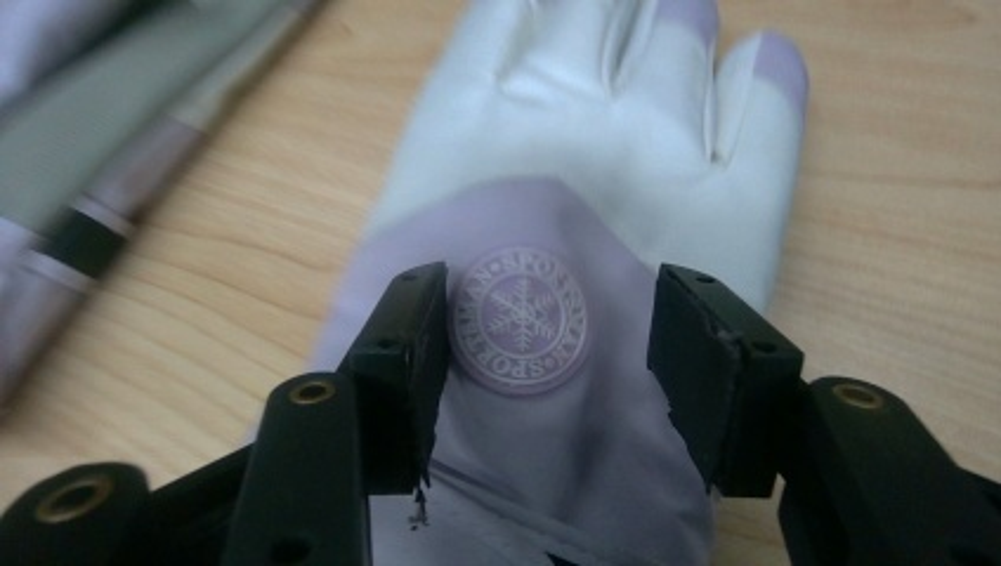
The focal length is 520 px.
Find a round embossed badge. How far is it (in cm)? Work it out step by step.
Location: (520, 305)
Endpoints: (519, 248), (519, 392)
Apparent size = 392 - 248 = 144 px
Real size ~ 2.6 cm
Distance from the camera = focal length * real size / apparent size = 520 * 2.6 / 144 = 9.4 cm
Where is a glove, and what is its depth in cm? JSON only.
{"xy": [596, 161], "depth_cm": 11.2}
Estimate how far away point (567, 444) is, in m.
0.087
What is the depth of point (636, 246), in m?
0.106
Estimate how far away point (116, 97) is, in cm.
16.3
